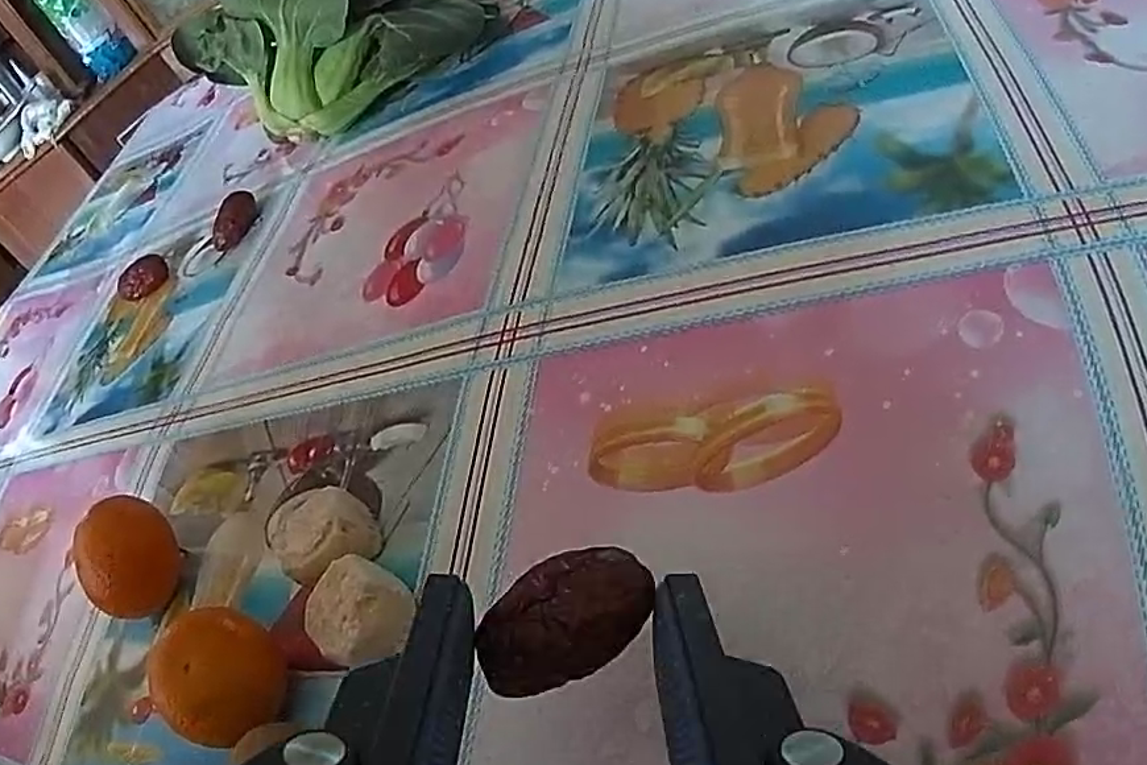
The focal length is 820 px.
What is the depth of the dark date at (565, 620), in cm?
12.9
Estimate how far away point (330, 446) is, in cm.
22.2
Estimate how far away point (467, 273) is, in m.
0.245
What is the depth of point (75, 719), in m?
0.202
